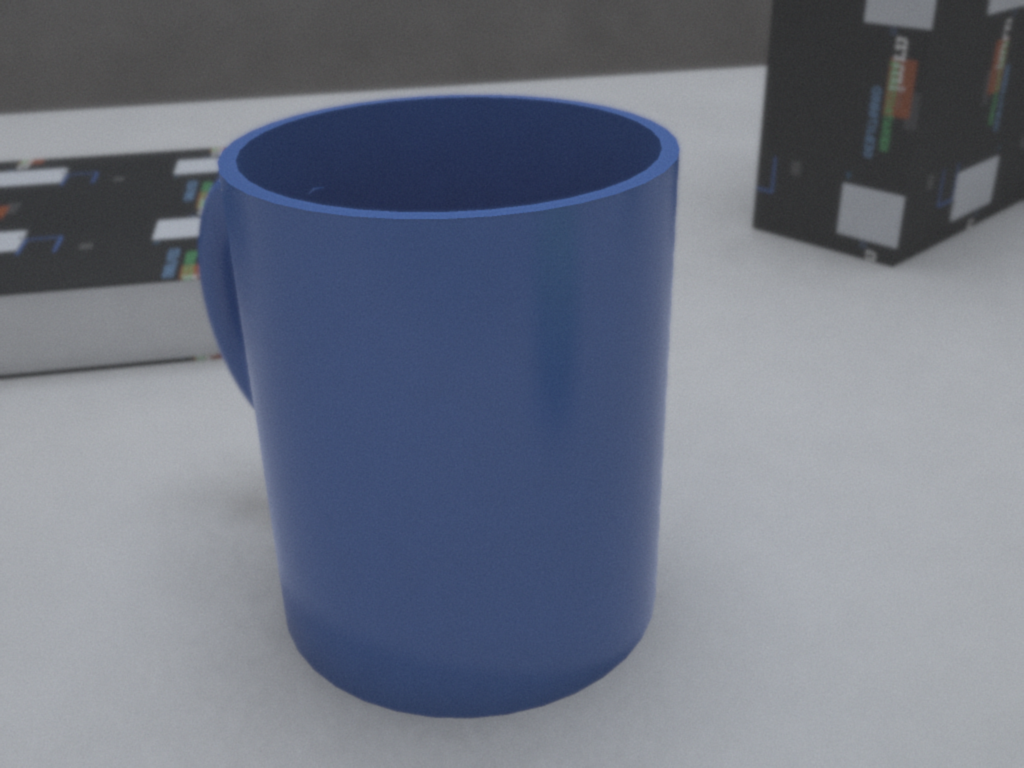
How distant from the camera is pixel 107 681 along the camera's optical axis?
0.655 feet

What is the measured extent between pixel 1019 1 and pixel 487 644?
32.0 cm

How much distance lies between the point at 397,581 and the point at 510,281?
5.7cm

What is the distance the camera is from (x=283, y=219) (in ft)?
0.506

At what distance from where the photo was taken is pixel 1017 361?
310 millimetres

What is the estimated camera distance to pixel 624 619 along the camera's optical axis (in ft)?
0.647

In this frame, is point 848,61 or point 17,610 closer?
point 17,610

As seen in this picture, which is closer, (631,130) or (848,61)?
(631,130)

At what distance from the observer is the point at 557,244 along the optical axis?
0.152m

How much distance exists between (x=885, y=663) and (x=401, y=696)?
9.1 cm

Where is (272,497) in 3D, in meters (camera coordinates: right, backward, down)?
(-0.043, -0.192, 0.021)

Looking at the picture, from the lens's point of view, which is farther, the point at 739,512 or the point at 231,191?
the point at 739,512

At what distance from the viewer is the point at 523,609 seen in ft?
0.592

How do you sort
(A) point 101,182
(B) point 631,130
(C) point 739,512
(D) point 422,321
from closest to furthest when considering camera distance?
1. (D) point 422,321
2. (B) point 631,130
3. (C) point 739,512
4. (A) point 101,182

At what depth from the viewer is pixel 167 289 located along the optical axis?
310 millimetres

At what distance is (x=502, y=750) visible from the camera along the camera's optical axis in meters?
0.183

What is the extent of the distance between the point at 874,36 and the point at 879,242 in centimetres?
7.0

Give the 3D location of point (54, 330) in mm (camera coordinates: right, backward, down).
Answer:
(-133, -309, -16)

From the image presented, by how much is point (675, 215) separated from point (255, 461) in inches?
5.43

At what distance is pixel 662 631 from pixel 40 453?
0.550ft

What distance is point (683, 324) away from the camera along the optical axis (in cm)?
33.7

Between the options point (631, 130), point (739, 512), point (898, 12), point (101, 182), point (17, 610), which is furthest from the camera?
point (101, 182)

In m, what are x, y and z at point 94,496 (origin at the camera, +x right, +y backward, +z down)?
(-0.101, -0.256, 0.027)
